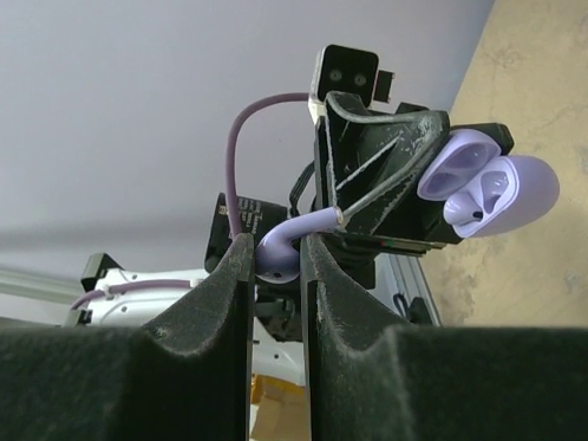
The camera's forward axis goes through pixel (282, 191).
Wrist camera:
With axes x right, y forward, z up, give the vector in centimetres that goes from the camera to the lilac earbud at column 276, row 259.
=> [-0.2, 14.5, -2.1]
